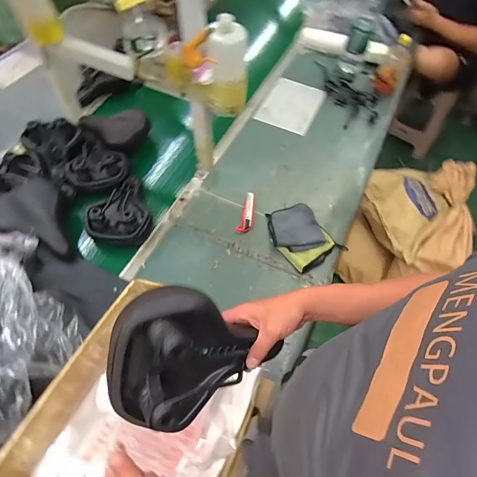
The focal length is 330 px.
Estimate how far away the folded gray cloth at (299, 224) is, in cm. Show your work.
Opposite edges: (272, 242), (321, 227)
Real size across the line of sight ≈ 15.6 cm
Size in pixels = √((321 − 272)² + (242 − 227)²) = 51 px
Distance = focal length × real size ÷ size in pixels = 330 × 15.6 ÷ 51 = 100.9 cm
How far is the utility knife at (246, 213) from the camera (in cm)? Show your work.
Opposite edges: (253, 193), (241, 233)
Real size across the line of sight ≈ 13.1 cm
Size in pixels = √((253 − 241)² + (233 − 193)²) = 42 px
Distance = focal length × real size ÷ size in pixels = 330 × 13.1 ÷ 42 = 102.9 cm
